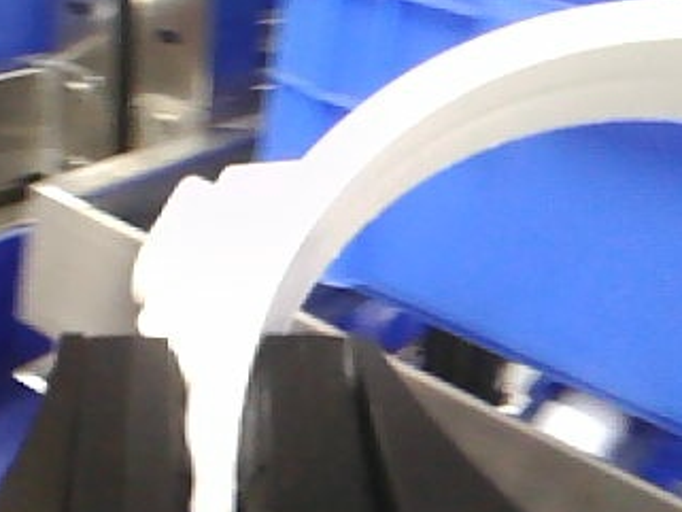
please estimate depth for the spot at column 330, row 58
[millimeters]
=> Approximately 462 mm
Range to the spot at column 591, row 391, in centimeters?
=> Approximately 44.0 cm
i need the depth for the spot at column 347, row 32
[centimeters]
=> Approximately 45.4 cm
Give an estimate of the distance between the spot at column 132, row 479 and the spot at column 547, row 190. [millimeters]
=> Approximately 351 mm
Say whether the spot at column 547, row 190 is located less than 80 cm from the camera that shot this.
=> Yes
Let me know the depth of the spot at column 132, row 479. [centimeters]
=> Approximately 9.2 cm
